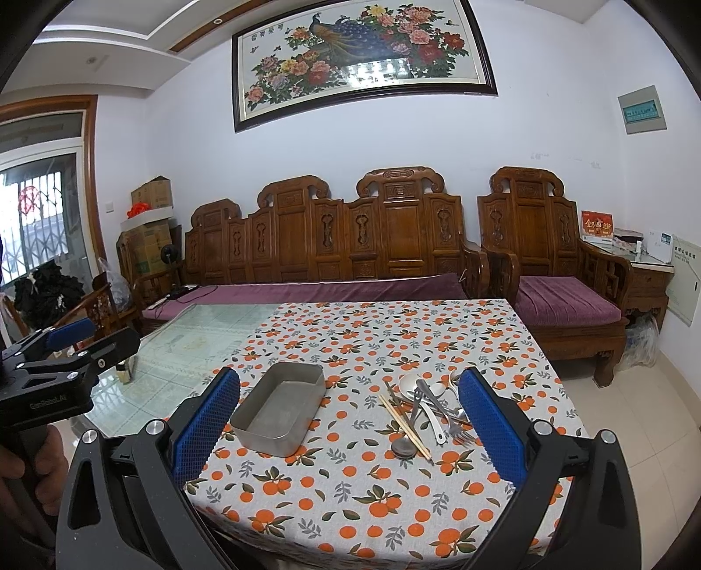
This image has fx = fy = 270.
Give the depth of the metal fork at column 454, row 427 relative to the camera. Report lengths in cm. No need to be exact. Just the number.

40

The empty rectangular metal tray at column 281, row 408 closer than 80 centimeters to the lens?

yes

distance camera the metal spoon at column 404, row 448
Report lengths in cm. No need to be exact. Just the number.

38

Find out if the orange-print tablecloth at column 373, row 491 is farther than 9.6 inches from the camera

yes

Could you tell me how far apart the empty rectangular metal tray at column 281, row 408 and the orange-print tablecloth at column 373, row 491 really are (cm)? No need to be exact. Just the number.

26

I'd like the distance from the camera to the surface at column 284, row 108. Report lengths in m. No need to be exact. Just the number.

1.48

